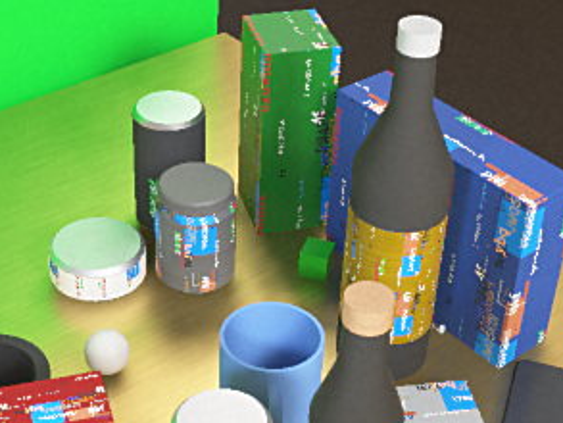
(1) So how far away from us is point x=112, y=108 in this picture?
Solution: 131 cm
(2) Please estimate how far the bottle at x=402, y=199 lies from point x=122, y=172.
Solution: 42 cm
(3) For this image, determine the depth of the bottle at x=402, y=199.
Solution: 88 cm
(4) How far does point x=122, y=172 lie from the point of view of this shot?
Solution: 121 cm
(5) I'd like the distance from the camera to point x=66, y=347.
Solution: 100 cm
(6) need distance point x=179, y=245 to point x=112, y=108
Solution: 33 cm
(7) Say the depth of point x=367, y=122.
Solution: 102 cm
